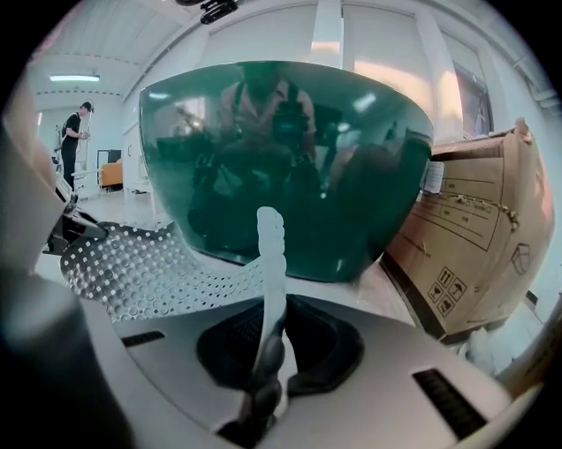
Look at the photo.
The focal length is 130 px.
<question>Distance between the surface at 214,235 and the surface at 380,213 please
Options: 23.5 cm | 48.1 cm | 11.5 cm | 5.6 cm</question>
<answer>48.1 cm</answer>
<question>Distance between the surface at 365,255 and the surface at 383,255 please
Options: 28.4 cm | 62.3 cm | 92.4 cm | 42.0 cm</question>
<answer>28.4 cm</answer>
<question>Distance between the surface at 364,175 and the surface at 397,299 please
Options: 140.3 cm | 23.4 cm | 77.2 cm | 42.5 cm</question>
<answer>42.5 cm</answer>
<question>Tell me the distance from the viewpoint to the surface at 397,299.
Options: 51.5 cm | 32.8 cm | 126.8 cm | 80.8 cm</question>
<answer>32.8 cm</answer>
